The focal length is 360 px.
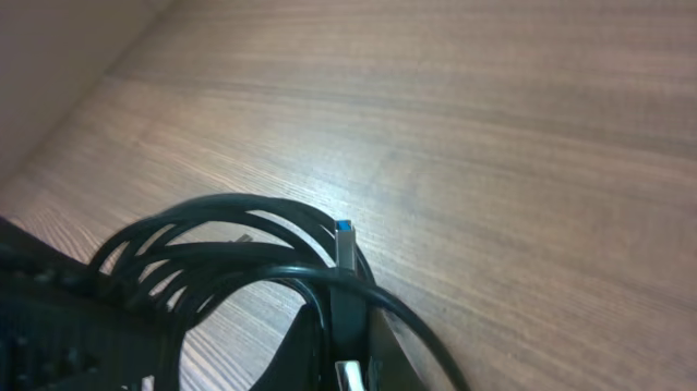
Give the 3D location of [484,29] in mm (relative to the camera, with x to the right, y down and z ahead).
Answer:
(138, -168, 358)

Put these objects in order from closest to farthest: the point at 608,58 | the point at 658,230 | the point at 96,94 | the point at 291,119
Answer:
the point at 658,230
the point at 608,58
the point at 291,119
the point at 96,94

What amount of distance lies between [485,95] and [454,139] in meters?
0.05

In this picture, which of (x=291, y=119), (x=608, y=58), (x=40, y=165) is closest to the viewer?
(x=608, y=58)

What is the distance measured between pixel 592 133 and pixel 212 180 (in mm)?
363

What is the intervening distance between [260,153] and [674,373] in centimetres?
36.4

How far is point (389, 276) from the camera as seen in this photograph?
268mm

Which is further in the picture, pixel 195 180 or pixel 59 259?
pixel 195 180

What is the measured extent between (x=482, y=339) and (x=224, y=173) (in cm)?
30.4

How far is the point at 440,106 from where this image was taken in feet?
1.08

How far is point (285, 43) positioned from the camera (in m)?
0.48

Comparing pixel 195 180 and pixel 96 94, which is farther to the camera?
pixel 96 94

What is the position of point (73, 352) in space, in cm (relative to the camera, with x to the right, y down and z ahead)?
(-6.9, 4.0, 8.8)

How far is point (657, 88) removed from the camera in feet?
0.87

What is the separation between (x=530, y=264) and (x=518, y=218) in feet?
0.11

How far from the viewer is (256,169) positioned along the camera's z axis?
1.242 ft

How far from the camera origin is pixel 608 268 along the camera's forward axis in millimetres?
220

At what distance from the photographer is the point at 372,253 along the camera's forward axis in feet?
0.93

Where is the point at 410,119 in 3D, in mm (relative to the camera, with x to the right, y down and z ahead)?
(59, -72, 335)

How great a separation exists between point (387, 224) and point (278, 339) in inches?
4.90

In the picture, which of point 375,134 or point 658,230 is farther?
point 375,134

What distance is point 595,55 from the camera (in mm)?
298

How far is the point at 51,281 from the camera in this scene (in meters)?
0.09
